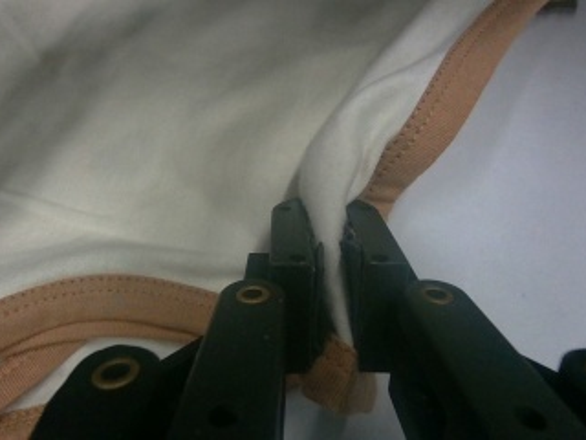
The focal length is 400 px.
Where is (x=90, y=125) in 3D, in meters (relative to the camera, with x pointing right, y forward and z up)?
(-0.067, 0.129, 0.031)

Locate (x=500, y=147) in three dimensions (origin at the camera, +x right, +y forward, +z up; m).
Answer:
(0.061, 0.118, 0.021)

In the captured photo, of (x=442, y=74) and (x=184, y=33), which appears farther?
(x=184, y=33)

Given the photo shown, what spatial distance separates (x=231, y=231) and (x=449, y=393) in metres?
0.07

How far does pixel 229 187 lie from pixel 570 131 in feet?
0.33

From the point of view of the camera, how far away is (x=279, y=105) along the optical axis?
12.4 cm

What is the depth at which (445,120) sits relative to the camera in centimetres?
10.2

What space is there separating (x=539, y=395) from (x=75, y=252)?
0.10 m

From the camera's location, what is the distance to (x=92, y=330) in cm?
9.3

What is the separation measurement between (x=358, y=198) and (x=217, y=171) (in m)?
0.04

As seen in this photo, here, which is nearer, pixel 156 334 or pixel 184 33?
pixel 156 334

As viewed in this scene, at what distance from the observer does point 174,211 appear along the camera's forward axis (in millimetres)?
109

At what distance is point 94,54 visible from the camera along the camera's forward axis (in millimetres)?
150

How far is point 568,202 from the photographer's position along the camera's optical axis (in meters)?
0.11

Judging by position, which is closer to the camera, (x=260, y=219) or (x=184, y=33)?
(x=260, y=219)

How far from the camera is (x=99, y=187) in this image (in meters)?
0.11

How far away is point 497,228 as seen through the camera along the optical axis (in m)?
0.11

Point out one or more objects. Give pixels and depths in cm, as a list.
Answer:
- cream garment (123, 154): 12.1 cm
